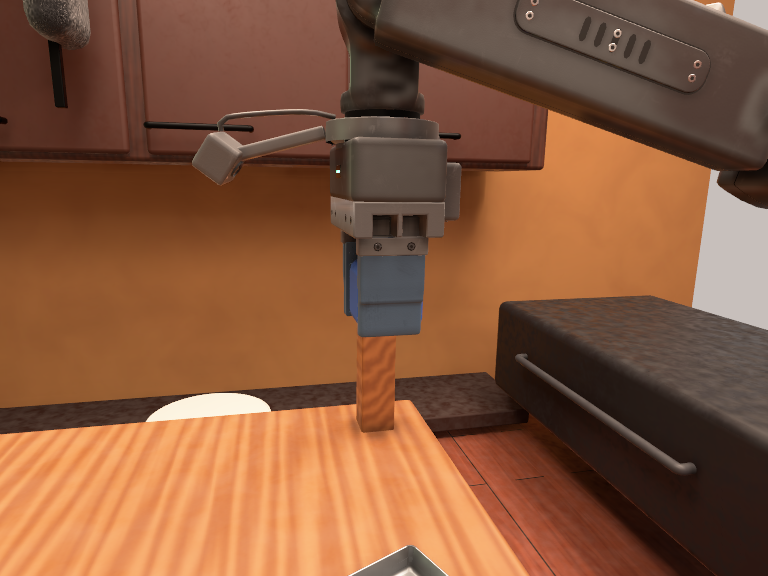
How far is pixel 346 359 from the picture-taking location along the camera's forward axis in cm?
294.6

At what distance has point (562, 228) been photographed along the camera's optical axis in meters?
3.093

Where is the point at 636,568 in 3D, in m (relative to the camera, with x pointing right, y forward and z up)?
(0.818, 1.669, -0.909)

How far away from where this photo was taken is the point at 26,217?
2.435 meters

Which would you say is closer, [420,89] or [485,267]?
[420,89]

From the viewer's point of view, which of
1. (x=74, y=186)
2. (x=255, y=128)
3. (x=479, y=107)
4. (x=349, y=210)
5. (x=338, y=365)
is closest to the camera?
(x=349, y=210)

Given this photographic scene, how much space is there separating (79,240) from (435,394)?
1.934m

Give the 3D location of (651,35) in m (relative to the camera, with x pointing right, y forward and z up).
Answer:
(0.129, 0.249, 0.122)

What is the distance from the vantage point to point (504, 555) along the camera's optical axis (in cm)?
56.5

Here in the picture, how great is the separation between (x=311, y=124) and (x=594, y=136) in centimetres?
182.3

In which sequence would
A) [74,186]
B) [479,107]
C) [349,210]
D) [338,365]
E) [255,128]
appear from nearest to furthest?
[349,210] → [255,128] → [479,107] → [74,186] → [338,365]

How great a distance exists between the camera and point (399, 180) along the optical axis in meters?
0.280

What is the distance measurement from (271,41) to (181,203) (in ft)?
3.281

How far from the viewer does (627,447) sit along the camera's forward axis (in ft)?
5.328

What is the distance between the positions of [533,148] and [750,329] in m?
1.146

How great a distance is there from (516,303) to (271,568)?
2043 millimetres

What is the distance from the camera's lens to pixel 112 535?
58.7 centimetres

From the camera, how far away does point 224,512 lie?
0.630 meters

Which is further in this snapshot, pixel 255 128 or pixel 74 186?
pixel 74 186

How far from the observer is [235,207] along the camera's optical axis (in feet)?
8.664

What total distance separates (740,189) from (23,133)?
2187 millimetres

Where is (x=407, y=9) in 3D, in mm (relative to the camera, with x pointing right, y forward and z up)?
(11, 243, 131)

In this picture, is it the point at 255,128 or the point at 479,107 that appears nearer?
the point at 255,128
